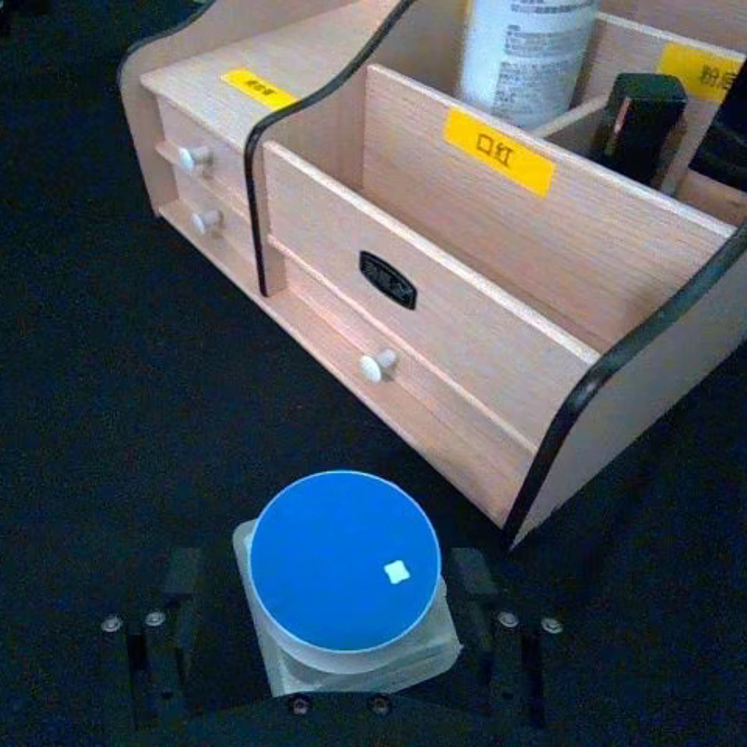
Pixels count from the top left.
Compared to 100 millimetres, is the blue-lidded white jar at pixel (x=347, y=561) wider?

No.

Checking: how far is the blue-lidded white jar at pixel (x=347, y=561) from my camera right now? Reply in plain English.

The camera sees the blue-lidded white jar at pixel (x=347, y=561) at a depth of 170 millimetres.

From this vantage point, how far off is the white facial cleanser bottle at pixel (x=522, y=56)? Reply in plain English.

The depth at the white facial cleanser bottle at pixel (x=522, y=56) is 218 millimetres.

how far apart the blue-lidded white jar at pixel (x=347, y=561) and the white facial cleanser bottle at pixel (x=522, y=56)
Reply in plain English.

Measured in 3D, the distance from the blue-lidded white jar at pixel (x=347, y=561) to the white facial cleanser bottle at pixel (x=522, y=56) is 185 millimetres.

